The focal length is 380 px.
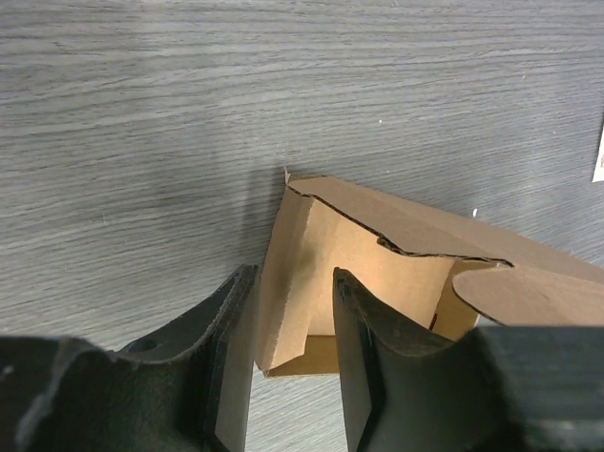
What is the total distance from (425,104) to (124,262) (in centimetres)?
16.0

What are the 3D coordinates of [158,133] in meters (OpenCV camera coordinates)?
(-0.053, -0.034, 0.139)

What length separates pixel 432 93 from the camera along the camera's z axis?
192 mm

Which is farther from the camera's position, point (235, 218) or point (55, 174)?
point (235, 218)

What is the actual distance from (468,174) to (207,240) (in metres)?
0.16

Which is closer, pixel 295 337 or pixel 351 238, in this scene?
pixel 295 337

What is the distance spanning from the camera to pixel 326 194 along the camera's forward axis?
0.14 m

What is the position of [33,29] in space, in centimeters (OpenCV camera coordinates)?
(-8.2, -6.1, 11.5)

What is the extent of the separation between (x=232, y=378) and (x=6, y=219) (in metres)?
0.10

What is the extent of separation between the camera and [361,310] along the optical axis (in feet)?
0.31

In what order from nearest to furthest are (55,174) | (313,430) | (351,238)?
(55,174) < (351,238) < (313,430)

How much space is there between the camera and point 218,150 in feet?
0.49

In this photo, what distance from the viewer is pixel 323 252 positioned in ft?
0.52

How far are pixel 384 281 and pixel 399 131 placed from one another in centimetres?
8.2

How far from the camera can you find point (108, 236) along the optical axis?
141 millimetres

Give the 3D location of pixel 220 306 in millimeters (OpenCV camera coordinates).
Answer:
(-21, 21, 98)

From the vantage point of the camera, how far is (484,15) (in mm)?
194

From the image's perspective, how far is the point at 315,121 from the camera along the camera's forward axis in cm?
16.6

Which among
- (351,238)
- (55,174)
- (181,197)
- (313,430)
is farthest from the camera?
(313,430)

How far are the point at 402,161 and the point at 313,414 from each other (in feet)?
0.50

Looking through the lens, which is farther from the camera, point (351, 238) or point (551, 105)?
point (551, 105)

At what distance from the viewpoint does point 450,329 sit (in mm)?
228

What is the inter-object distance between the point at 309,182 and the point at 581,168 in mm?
235
